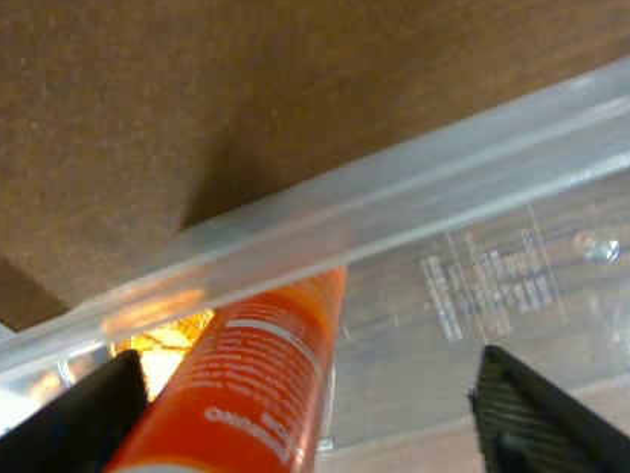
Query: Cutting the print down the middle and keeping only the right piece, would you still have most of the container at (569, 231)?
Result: Yes
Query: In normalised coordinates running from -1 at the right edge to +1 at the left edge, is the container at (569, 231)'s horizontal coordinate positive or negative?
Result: Negative
